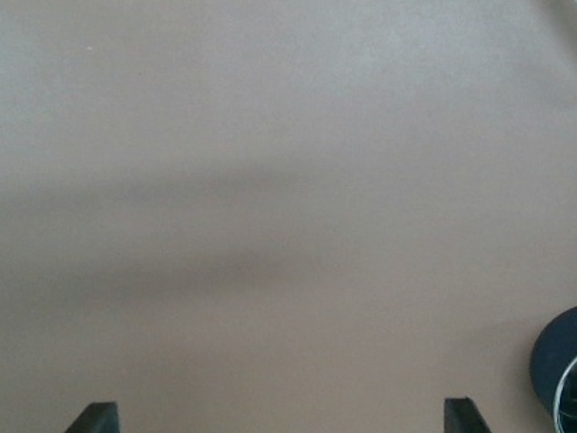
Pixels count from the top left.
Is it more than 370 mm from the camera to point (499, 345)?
Yes
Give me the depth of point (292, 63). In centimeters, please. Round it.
Maybe 58 cm.
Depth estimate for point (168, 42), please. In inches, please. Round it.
I'd estimate 23 in.
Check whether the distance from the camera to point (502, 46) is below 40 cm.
No
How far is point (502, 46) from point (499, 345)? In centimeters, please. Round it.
It comes to 34 cm.
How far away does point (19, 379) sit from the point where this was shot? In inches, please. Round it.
Maybe 27 in.
